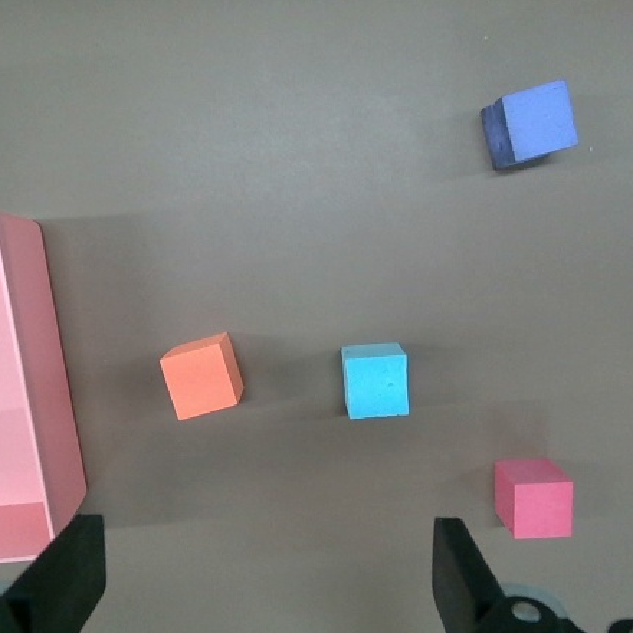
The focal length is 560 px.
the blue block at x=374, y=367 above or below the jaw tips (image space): above
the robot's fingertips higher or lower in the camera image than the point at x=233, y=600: higher
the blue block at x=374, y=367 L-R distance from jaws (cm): 7 right
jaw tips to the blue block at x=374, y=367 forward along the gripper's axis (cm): 36
